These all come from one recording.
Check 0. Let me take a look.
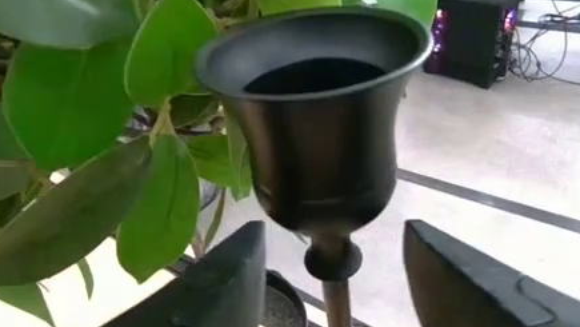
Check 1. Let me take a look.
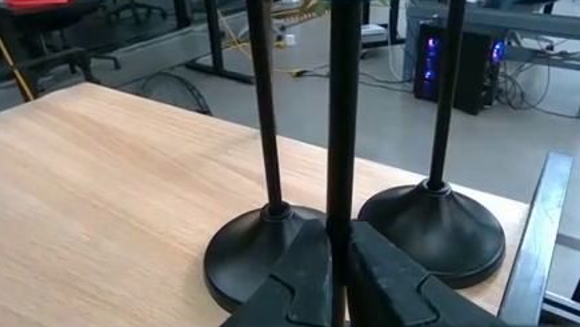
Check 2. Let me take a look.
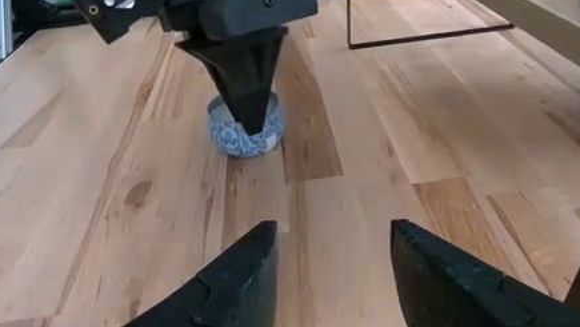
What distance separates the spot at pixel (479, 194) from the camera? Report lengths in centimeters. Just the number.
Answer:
29.1
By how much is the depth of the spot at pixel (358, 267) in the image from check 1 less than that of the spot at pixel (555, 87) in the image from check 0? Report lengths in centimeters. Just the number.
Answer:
234.6
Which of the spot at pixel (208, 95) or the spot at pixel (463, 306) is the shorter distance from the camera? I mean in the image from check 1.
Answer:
spot at pixel (463, 306)
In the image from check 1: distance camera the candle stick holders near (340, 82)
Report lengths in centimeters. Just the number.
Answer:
8.9
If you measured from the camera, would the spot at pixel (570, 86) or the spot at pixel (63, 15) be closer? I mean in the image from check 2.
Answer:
spot at pixel (570, 86)
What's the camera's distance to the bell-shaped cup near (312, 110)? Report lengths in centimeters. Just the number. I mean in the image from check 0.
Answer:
7.2
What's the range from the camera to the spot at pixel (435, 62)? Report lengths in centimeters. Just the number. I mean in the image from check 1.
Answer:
269.4
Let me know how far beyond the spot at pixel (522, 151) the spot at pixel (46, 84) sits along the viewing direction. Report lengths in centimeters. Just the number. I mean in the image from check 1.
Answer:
88.3
